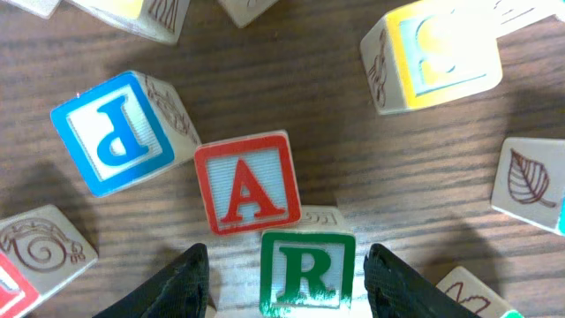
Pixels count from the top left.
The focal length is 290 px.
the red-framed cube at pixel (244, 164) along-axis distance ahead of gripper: 0.3in.
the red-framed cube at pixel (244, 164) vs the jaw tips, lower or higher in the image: Higher.
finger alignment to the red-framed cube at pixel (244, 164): Left 0.4in, up 1.3in.
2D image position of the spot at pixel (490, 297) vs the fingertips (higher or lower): Lower.
